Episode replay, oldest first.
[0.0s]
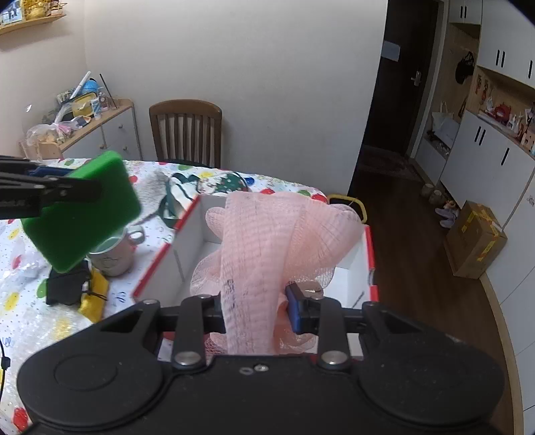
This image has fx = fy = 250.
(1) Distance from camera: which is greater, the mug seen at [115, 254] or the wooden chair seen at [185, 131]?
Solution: wooden chair
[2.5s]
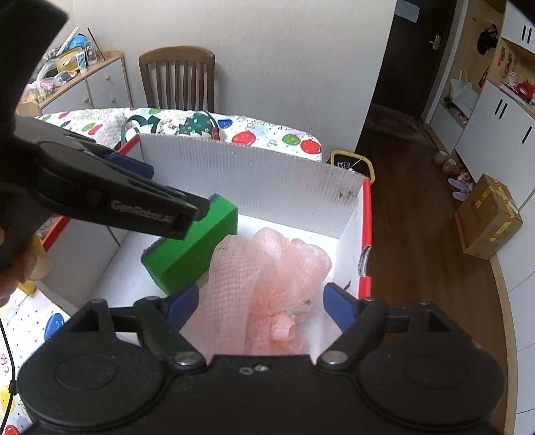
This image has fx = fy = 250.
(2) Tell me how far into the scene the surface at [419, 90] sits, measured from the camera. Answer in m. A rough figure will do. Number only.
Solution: 2.0
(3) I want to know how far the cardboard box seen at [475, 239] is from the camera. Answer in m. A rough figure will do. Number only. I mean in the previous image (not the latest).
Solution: 1.2
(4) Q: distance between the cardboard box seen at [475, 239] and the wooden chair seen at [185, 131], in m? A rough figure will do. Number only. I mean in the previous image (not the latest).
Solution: 1.9
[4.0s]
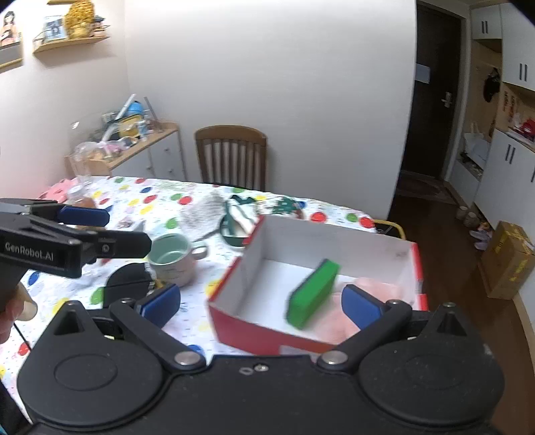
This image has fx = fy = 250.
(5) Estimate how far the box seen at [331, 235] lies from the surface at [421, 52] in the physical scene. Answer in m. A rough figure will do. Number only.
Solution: 2.8
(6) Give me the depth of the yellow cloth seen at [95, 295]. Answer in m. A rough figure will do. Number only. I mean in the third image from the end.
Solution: 0.3
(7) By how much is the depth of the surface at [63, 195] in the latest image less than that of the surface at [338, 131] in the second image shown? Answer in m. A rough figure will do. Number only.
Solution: 0.4
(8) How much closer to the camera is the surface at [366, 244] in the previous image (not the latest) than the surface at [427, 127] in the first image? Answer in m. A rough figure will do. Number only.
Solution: 2.0
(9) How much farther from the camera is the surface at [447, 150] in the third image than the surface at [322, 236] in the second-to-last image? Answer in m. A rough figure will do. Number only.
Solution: 2.0
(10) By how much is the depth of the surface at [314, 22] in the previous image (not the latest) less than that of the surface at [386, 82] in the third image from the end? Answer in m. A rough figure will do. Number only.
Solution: 1.4
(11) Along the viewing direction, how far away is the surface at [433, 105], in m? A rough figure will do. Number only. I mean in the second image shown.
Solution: 2.0
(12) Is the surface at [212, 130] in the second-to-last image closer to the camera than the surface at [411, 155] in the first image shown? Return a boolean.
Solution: true
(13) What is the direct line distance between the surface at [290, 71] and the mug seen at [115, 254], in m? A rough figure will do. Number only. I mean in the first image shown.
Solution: 1.1
